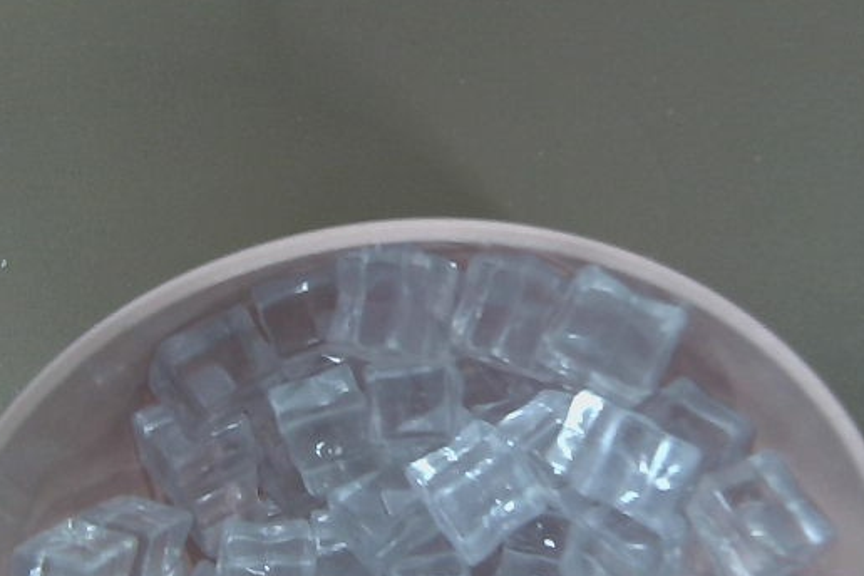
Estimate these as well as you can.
is the ice at x=623, y=322 over 5 centimeters wide
(yes/no)
Answer: No
depth from camera for the ice at x=623, y=322
Reply in plain English.
Answer: The distance between the lens and the ice at x=623, y=322 is 18.8 centimeters.
